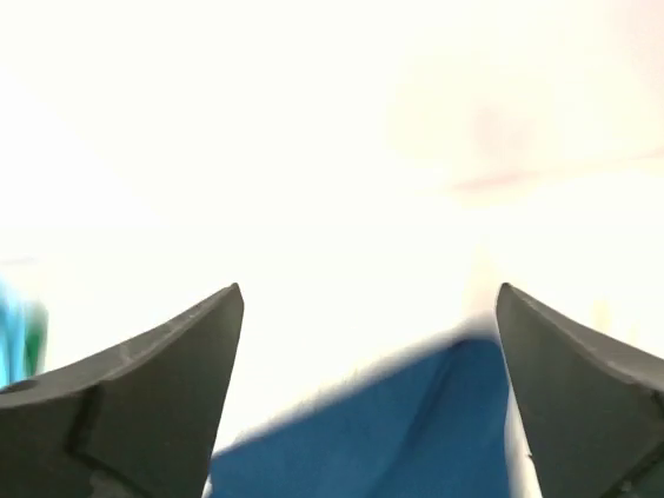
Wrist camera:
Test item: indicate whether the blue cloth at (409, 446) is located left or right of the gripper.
right
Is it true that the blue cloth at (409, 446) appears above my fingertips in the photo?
no
